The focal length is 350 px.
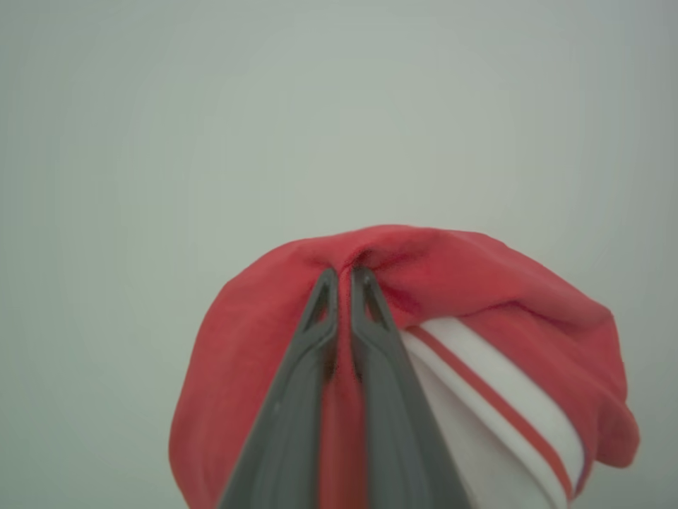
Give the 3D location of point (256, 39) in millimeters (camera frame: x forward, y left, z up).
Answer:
(379, 93, 243)

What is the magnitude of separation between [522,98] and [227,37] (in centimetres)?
34.7

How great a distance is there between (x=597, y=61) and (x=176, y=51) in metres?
0.480

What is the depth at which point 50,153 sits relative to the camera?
377 mm

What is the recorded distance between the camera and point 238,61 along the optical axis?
38.1cm

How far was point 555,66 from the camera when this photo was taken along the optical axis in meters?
0.382

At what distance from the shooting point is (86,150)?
14.83 inches

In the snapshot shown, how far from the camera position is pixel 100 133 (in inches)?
14.86

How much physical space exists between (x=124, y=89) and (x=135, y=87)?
13mm

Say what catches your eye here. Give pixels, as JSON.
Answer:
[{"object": "white red-striped panel", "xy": [502, 396]}]

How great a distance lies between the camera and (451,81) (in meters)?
0.392

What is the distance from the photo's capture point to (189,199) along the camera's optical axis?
0.407 m

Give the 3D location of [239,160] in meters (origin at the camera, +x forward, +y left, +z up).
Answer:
(0.398, 0.115, 0.109)

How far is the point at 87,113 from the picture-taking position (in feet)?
1.231

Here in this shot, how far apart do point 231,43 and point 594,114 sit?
16.65 inches
